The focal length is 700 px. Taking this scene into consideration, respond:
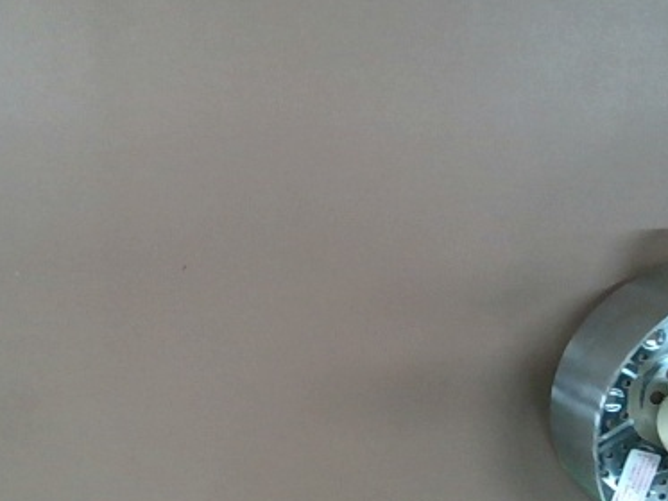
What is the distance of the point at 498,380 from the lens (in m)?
0.599

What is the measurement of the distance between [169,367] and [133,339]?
0.038 meters

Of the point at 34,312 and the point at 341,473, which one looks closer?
the point at 34,312

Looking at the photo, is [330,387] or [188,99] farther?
[330,387]

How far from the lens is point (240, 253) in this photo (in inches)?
21.73

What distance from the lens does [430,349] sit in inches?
23.10

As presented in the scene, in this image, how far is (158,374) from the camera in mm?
559

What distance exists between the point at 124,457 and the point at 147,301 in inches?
5.46

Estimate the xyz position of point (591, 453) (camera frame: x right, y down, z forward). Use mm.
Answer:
(195, 156, 549)

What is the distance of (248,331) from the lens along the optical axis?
56.4 cm

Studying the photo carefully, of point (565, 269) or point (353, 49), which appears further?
point (565, 269)

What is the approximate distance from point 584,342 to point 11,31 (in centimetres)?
51.1

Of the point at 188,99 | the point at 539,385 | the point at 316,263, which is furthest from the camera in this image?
the point at 539,385

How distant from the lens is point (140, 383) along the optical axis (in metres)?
0.559

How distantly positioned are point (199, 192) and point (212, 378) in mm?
155

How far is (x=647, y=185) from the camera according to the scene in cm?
58.8

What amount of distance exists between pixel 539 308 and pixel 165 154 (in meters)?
0.329

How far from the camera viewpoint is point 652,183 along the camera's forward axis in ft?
1.931

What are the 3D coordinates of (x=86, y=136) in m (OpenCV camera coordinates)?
(-0.191, -0.088, 0.521)

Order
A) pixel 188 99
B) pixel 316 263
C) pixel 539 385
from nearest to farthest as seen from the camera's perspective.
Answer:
pixel 188 99
pixel 316 263
pixel 539 385

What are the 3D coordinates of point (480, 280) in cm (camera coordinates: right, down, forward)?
(11.8, 2.4, 58.3)

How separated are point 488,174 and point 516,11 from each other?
124 mm

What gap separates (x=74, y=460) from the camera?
0.562 metres
